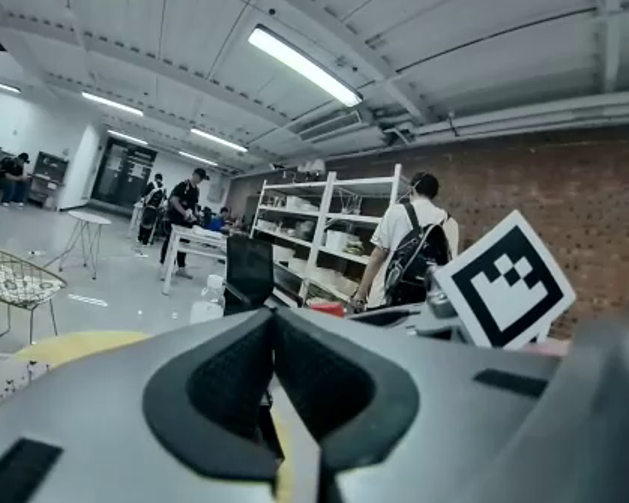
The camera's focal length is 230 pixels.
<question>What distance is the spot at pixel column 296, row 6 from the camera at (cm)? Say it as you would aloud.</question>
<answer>one hundred six centimetres</answer>
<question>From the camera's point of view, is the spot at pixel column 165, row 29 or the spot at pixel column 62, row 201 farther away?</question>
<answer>the spot at pixel column 62, row 201</answer>
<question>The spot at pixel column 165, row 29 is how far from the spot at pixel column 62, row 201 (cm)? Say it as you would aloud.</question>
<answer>four hundred forty-nine centimetres</answer>
